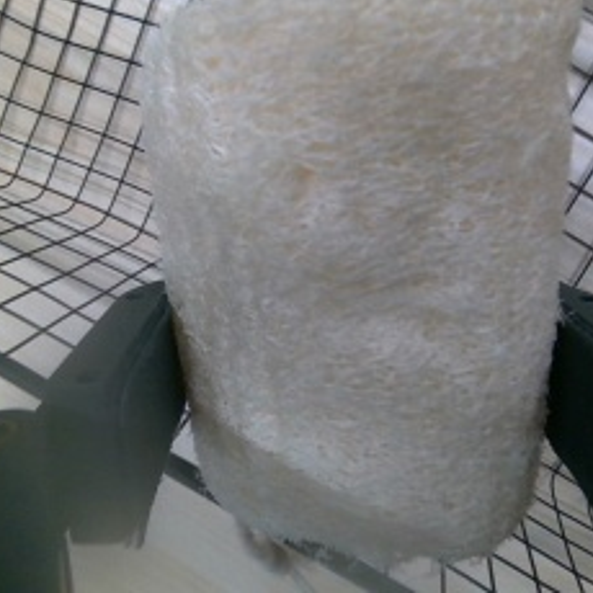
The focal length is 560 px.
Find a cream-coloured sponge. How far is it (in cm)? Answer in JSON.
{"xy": [359, 106], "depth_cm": 6.0}
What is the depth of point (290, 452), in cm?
8.0
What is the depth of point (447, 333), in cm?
7.0
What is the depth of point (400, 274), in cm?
6.7
